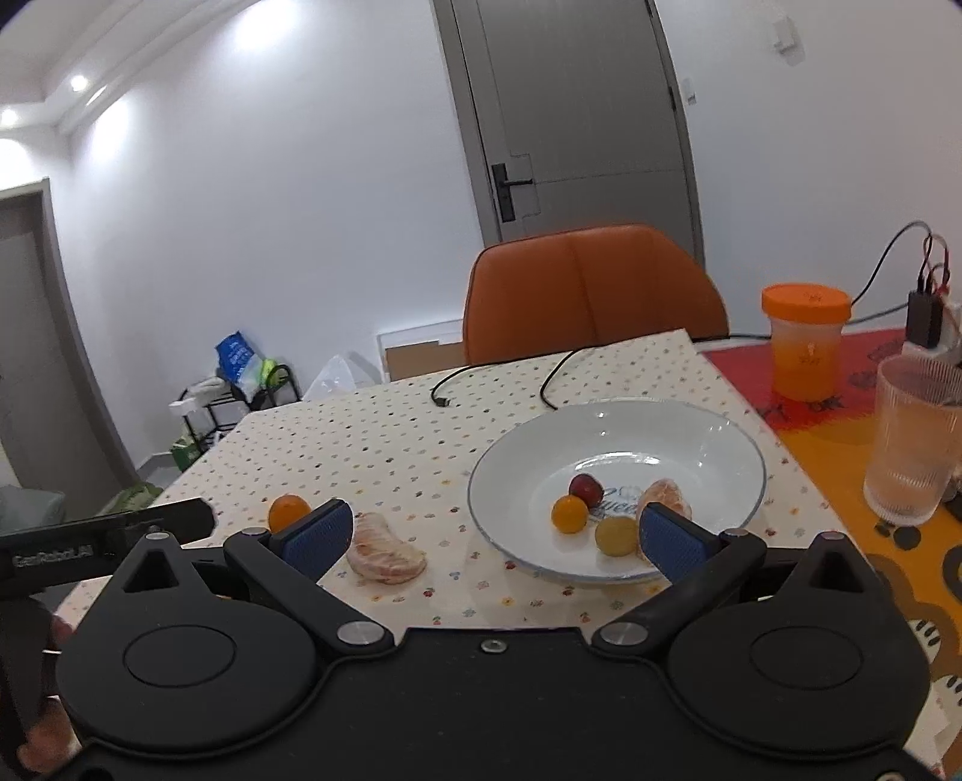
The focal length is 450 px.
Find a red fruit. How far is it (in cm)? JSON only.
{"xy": [587, 488], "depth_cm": 29.7}
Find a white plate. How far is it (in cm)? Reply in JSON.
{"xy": [710, 421], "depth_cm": 32.1}
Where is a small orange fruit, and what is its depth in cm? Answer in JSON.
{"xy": [570, 514], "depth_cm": 28.1}
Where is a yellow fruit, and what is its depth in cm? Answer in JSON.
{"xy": [617, 536], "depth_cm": 25.1}
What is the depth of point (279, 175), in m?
1.57
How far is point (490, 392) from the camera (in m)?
0.54
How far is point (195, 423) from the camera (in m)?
1.95
